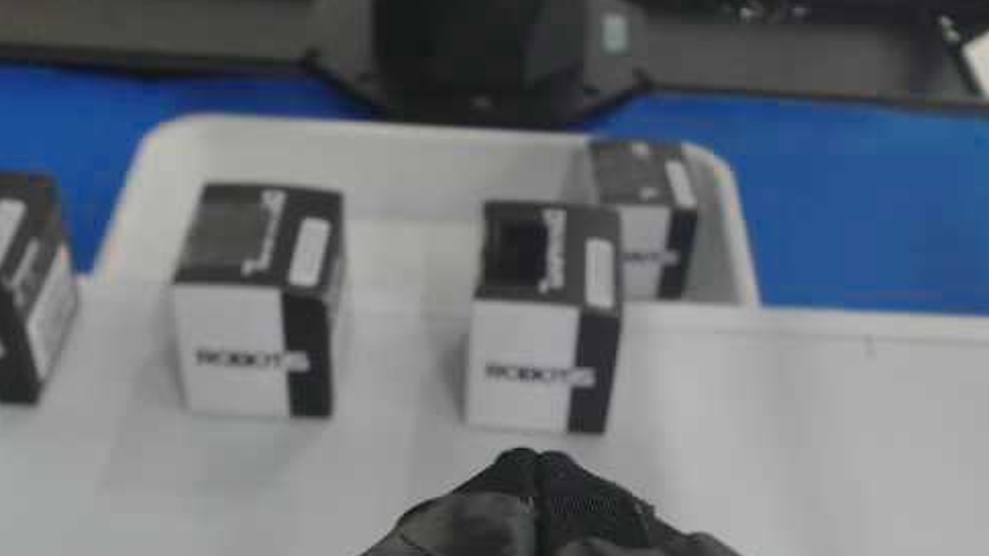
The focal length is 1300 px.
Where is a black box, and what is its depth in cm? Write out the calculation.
Pixel: (549, 296)
Opposite edges: (536, 428), (556, 203)
Apparent span = sqrt((556 - 536)**2 + (428 - 203)**2) = 226 px
True span ~ 7.7 cm
Distance = focal length * true span / apparent span = 1300 * 7.7 / 226 = 44.3 cm
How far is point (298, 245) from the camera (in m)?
0.420
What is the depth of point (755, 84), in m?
0.779
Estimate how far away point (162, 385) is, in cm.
44.9
